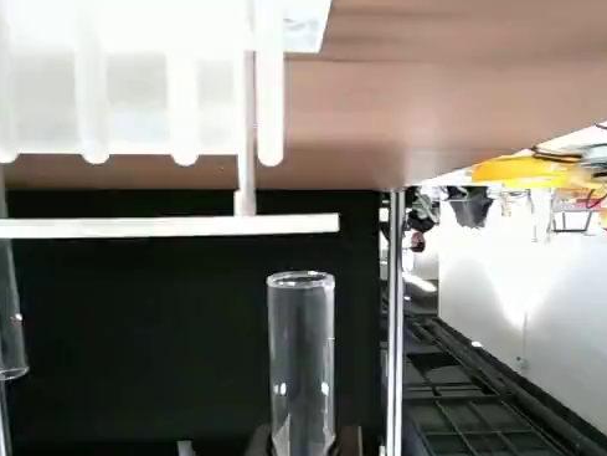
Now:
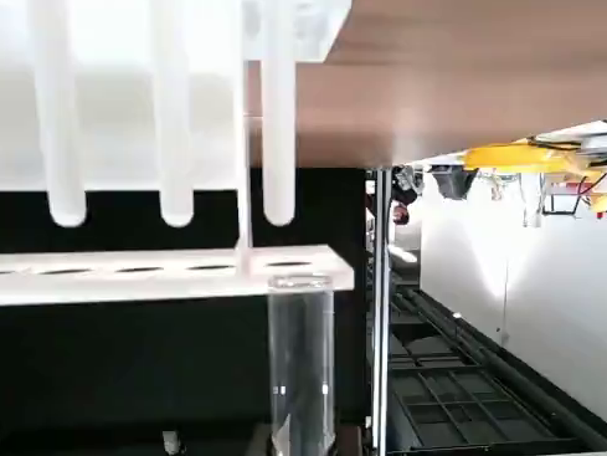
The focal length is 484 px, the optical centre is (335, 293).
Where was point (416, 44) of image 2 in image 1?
[404, 37]
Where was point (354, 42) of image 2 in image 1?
[348, 36]
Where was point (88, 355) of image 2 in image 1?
[108, 371]
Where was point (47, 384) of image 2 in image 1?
[68, 399]
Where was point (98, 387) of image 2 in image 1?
[117, 402]
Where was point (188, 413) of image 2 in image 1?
[203, 430]
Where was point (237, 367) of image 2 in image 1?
[253, 385]
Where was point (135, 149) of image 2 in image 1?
[154, 116]
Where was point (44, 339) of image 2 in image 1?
[66, 355]
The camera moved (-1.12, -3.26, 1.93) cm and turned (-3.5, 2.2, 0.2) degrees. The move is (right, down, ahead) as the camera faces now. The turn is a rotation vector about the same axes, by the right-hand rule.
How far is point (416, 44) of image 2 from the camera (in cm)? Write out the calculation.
Same point in image 1: (404, 37)
Lens distortion: small
Without the rotation = (404, 37) rotated by (3.5, -2.2, -0.2) degrees = (386, -1)
Disparity in y = -1 - 44 = -45 px
Pixels from centre = -1 - 293 = -294 px
Depth = (focal length × move down - pixels from centre × move ahead) / disparity = (484 × (-3.26) - (-294) × 1.93) / (-45) = (-1577.84 - (-567.42)) / (-45) = -1010.42 / (-45) = 22.5 cm
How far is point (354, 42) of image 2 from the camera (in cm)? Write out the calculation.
Same point in image 1: (348, 36)
Lens distortion: small
Without the rotation = (348, 36) rotated by (3.5, -2.2, -0.2) degrees = (329, -3)
Disparity in y = -3 - 42 = -45 px
Pixels from centre = -3 - 293 = -296 px
Depth = (focal length × move down - pixels from centre × move ahead) / disparity = (484 × (-3.26) - (-296) × 1.93) / (-45) = (-1577.84 - (-571.28)) / (-45) = -1006.56 / (-45) = 22.4 cm
